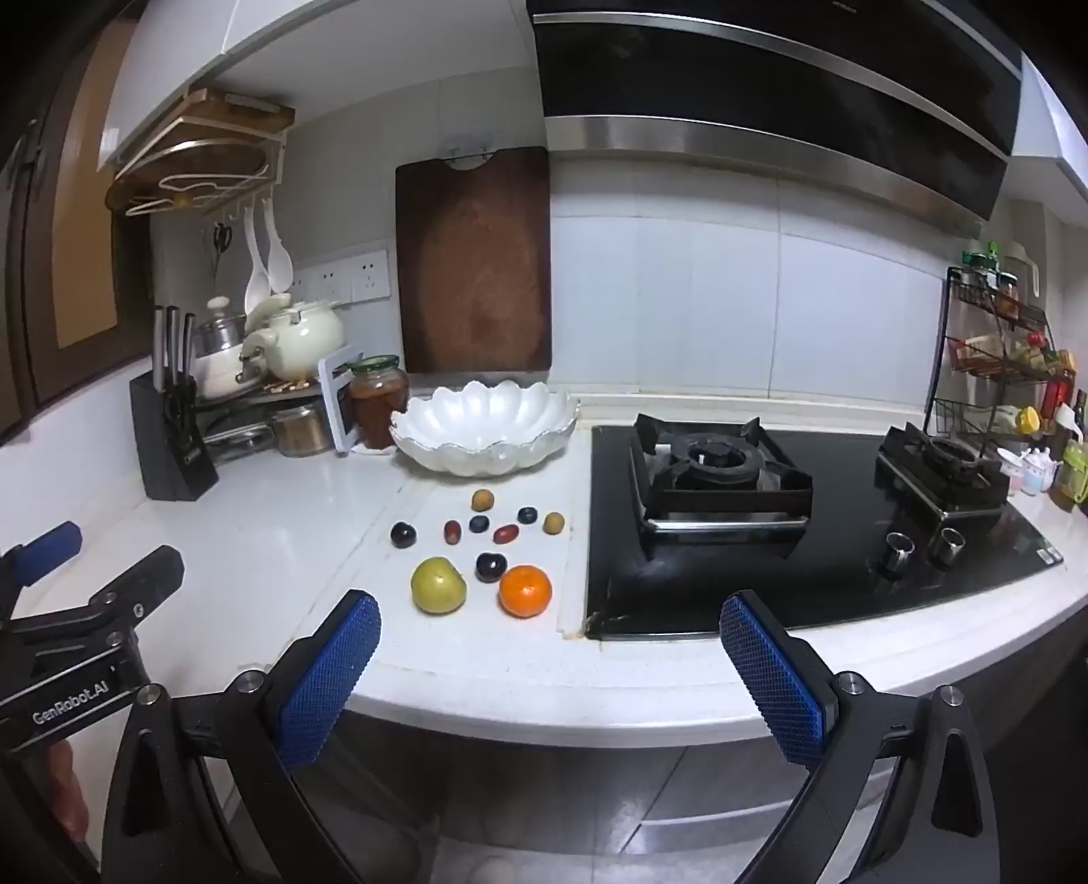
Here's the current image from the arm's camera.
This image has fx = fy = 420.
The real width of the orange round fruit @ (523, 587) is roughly 4.4 centimeters.
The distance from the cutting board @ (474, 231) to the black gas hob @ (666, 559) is 57.5 centimeters.
